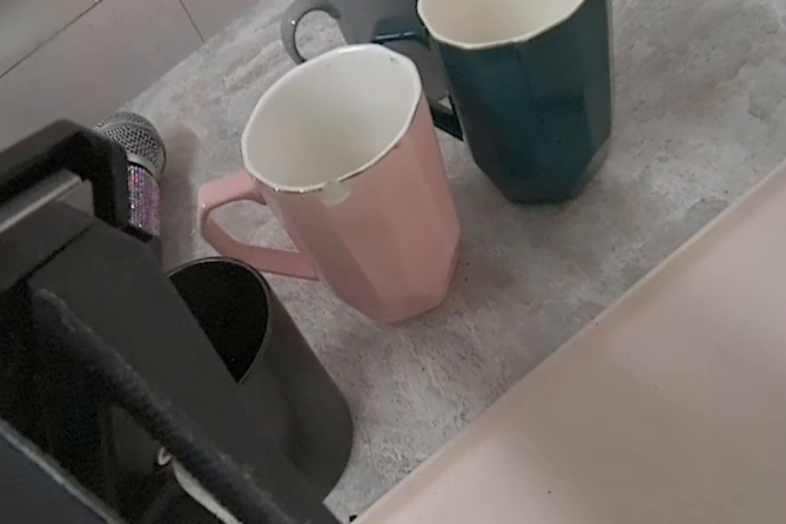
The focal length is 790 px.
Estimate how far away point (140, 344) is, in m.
0.121
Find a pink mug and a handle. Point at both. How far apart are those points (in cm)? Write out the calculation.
Pink mug: pixel (338, 136), depth ~ 38.6 cm
Handle: pixel (236, 190), depth ~ 36.0 cm
Difference in the image plane ~ 5.4 cm
Depth difference = 38.6 - 36.0 = 2.6 cm
Straight-line distance = sqrt(difference in the image plane**2 + depth difference**2) = sqrt(5.4**2 + 2.6**2) = 6.0 cm
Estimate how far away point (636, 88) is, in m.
0.445
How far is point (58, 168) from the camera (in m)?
0.148
